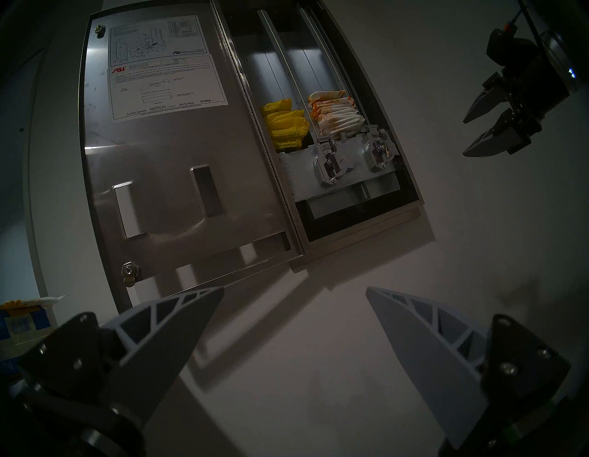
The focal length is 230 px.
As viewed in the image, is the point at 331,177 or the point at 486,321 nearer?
the point at 331,177

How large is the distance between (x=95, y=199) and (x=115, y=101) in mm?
179

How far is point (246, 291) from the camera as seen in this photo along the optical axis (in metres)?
0.415

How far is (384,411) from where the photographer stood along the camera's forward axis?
43.6cm

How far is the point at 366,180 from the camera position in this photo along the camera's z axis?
462 mm

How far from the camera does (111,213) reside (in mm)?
302

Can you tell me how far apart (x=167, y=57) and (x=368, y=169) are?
468 millimetres

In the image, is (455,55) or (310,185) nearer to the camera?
(310,185)

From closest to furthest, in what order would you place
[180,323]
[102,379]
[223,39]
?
[102,379], [180,323], [223,39]

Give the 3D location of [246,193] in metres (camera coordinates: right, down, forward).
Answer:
(-0.082, -0.063, 0.391)

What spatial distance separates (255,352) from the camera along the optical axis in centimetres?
40.2

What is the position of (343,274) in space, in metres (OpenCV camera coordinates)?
(0.105, 0.094, 0.462)

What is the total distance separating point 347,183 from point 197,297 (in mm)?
405

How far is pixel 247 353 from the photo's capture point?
15.71 inches

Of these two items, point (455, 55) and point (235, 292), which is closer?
point (235, 292)

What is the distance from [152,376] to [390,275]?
499mm

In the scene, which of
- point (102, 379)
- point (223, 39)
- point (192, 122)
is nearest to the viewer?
point (102, 379)

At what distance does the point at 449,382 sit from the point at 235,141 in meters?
0.429

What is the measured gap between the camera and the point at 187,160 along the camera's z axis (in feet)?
1.181

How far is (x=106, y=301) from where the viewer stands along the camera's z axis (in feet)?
1.176

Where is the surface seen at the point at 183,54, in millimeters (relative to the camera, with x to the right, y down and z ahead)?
(-223, -352, 387)

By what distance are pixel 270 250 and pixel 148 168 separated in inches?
9.97

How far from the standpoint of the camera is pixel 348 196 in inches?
17.82
